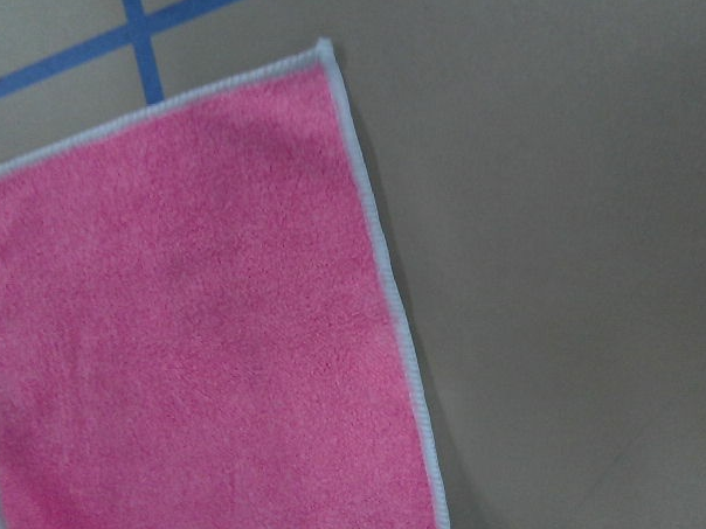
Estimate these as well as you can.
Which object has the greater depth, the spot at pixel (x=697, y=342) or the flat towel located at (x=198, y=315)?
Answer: the flat towel located at (x=198, y=315)
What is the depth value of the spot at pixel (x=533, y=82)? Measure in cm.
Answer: 20.5 centimeters
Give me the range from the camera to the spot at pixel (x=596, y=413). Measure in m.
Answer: 0.209 meters
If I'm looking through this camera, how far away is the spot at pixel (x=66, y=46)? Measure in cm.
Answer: 26.9 centimeters
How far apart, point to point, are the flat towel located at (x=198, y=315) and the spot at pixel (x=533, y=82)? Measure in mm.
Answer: 178 millimeters
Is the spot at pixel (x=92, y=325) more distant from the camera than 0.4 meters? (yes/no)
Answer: no
